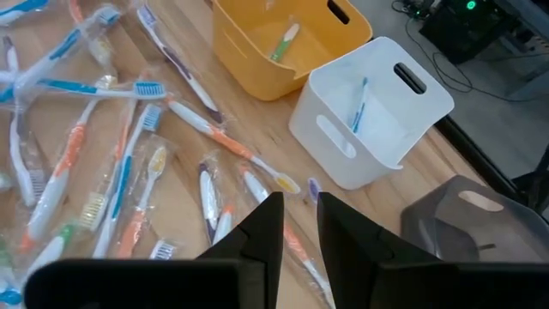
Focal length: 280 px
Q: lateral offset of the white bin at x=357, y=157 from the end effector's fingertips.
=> The left/right displacement of the white bin at x=357, y=157 relative to the tool tip is 7.5 centimeters to the right.
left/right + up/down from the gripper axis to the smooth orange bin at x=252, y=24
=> The sideways and vertical offset from the gripper's axis to the smooth orange bin at x=252, y=24 is 4.3 centimeters to the left and 9.3 centimeters up.
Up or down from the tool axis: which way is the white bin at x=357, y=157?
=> To aim directly at the white bin at x=357, y=157, the end effector must shift, in its own frame, down.
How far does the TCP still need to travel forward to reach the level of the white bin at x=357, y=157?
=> In the gripper's forward direction, the gap from the tips to the white bin at x=357, y=157 measures 17.4 centimeters.
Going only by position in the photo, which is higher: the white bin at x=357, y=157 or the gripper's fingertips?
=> The white bin at x=357, y=157 is higher in the photo.
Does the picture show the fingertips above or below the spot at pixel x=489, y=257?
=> The fingertips appear above the spot at pixel x=489, y=257 in the picture.
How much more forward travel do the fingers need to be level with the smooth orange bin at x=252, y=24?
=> To be level with the smooth orange bin at x=252, y=24, the gripper must still advance 35.1 centimeters.
